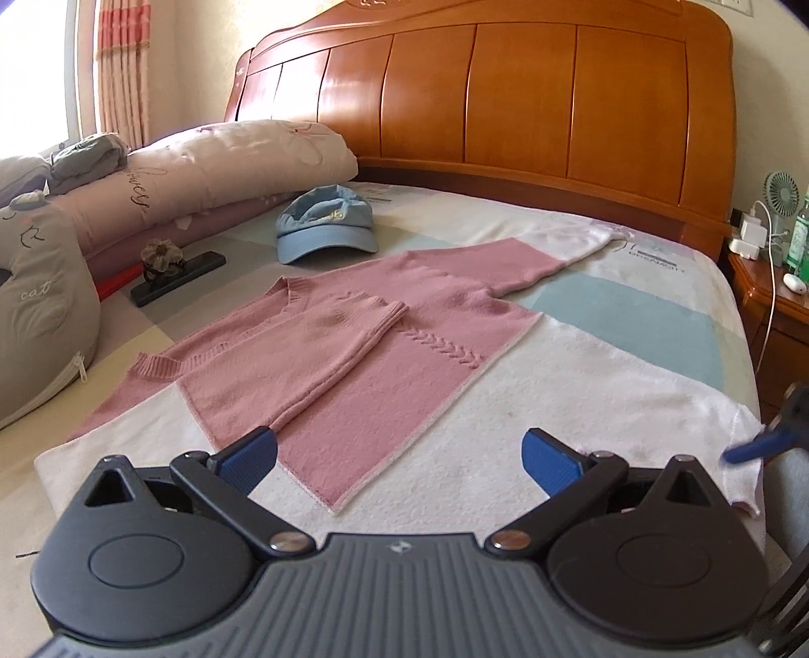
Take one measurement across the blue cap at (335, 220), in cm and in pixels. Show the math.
Physical size ~ 16.1 cm
Opposite edges: (276, 228), (373, 216)
Size in pixels = sqrt((373 - 276)**2 + (228 - 216)**2) = 98 px
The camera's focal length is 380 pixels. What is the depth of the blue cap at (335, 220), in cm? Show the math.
Distance = focal length * physical size / size in pixels = 380 * 16.1 / 98 = 62.4 cm
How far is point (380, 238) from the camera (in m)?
0.60
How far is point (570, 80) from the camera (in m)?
0.61
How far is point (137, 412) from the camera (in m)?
0.27
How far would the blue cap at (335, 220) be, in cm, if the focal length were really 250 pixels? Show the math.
Distance = focal length * physical size / size in pixels = 250 * 16.1 / 98 = 41.1 cm
